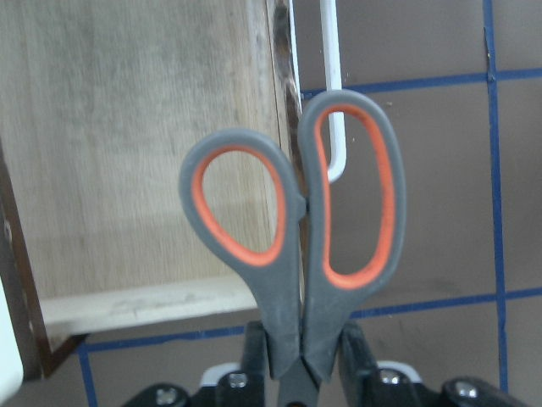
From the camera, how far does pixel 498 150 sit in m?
0.43

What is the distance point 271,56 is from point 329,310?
6.89 inches

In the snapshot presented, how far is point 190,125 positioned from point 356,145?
0.651 ft

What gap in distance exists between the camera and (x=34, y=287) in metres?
0.22

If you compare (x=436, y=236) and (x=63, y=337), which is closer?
(x=63, y=337)

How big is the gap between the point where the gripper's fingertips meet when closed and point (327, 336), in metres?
0.02

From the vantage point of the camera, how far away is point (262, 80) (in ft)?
0.87

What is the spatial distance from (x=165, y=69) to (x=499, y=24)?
0.35 meters

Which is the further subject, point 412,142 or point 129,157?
point 412,142

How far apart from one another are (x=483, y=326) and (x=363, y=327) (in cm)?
14.0

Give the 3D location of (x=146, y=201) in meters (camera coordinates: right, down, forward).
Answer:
(-0.094, -0.003, 0.292)

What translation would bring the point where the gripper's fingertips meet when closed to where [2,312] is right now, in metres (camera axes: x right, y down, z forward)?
(-0.153, -0.001, 0.045)

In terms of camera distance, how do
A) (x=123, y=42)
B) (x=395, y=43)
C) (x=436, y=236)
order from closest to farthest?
(x=123, y=42)
(x=395, y=43)
(x=436, y=236)

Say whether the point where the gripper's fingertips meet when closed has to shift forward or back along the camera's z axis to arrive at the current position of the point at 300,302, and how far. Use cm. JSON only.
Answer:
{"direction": "back", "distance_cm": 1.8}

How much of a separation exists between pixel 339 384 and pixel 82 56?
1.269 ft

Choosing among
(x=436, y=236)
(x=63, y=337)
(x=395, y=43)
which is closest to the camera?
(x=63, y=337)

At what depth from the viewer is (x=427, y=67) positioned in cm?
41.2

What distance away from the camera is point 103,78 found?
11.00 inches

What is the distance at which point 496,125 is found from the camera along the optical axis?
423 mm

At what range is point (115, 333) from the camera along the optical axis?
0.43 metres

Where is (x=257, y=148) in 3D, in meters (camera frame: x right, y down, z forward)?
(-0.005, -0.020, 0.139)

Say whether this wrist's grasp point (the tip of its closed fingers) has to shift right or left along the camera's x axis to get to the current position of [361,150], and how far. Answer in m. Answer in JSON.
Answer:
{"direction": "right", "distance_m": 0.083}

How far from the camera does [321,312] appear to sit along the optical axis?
0.464 feet

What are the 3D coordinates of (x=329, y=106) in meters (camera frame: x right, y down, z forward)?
(0.020, -0.035, 0.138)

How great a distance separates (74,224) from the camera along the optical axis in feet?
0.94

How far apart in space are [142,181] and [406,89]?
0.29m

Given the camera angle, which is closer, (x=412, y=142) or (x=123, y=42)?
(x=123, y=42)
